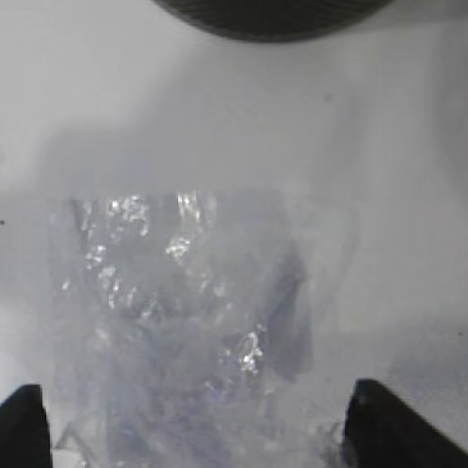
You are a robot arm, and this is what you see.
From the end effector fingertips to the plastic sheet at (189, 453) it is 27 mm.
